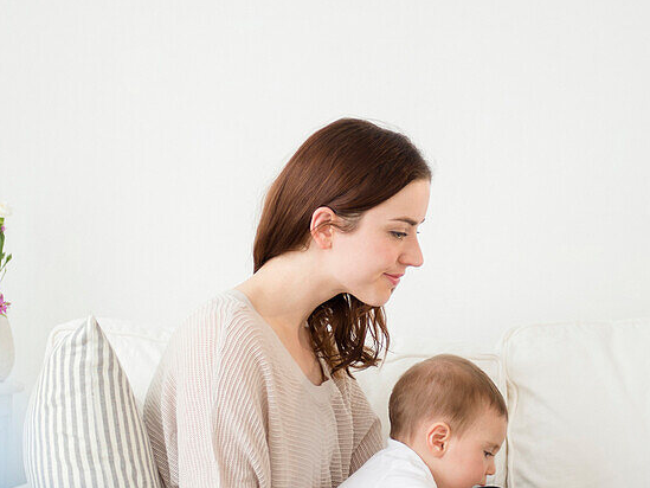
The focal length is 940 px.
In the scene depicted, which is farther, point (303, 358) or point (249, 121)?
point (249, 121)

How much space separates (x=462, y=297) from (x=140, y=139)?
0.82 metres

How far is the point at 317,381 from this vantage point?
1402 mm

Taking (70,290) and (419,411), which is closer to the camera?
(419,411)

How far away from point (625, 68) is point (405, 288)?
0.70 metres

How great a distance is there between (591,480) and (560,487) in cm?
5

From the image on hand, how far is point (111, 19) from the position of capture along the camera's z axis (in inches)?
87.8

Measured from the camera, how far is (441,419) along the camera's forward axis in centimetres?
141

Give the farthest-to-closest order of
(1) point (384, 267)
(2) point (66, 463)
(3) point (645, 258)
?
(3) point (645, 258), (1) point (384, 267), (2) point (66, 463)

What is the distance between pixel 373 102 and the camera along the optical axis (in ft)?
6.98

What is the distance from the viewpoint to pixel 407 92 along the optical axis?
212cm

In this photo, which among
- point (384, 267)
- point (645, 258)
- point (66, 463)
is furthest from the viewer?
point (645, 258)

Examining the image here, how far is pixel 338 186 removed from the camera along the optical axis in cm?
134

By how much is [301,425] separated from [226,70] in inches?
43.8

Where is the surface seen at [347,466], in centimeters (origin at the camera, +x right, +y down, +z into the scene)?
(4, 35, 147)

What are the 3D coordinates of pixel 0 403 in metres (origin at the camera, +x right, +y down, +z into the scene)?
(-0.65, 0.32, 1.90)

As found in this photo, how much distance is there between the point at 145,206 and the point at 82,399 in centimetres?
108

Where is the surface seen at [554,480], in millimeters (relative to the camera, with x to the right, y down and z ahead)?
(399, 410, 1623)

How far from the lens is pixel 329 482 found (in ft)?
4.56

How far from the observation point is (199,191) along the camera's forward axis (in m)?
2.16

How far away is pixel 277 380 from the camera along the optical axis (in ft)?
4.11

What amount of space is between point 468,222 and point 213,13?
0.76m
